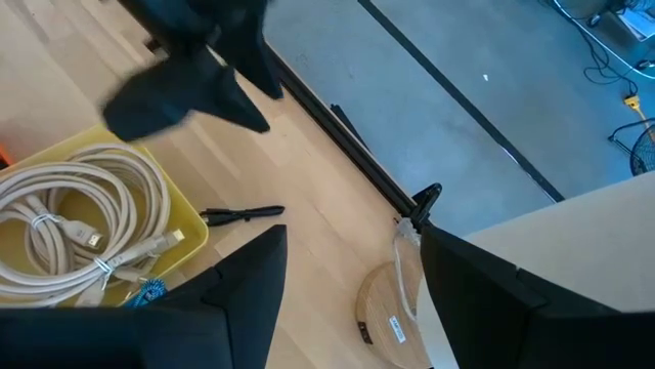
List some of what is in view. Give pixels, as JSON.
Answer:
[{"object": "black cable", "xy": [243, 214]}]

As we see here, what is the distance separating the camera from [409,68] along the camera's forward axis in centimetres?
179.4

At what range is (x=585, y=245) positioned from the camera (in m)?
0.171

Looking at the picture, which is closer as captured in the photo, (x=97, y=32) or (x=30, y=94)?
(x=30, y=94)

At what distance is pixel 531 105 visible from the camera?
77.59 inches

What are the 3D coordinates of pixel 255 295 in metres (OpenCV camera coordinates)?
(-0.015, 0.025, 0.073)

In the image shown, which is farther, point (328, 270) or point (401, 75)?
point (401, 75)

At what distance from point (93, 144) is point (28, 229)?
0.374 feet

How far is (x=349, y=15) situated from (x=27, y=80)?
1653 millimetres

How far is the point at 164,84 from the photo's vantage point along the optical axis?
0.589 ft

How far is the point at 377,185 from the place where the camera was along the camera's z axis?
523mm

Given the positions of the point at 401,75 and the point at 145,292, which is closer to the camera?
the point at 145,292

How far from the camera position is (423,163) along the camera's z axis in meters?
1.610

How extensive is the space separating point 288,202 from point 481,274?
1.367ft

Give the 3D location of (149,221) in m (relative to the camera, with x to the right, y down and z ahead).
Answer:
(-0.199, 0.044, 0.374)

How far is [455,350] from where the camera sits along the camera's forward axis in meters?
0.085

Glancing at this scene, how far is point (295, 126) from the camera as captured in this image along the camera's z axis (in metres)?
0.523

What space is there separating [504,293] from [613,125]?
9.073 ft
